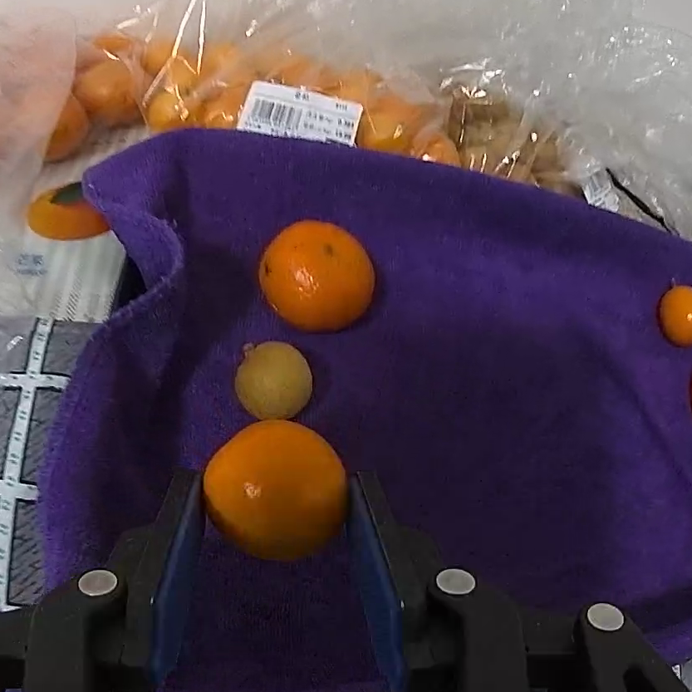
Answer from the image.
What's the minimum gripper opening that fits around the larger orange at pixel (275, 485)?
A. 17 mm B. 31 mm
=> B
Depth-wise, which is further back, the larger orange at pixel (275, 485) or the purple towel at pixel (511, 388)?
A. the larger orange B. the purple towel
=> B
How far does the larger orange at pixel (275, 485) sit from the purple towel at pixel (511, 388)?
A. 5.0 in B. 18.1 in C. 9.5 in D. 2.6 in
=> A
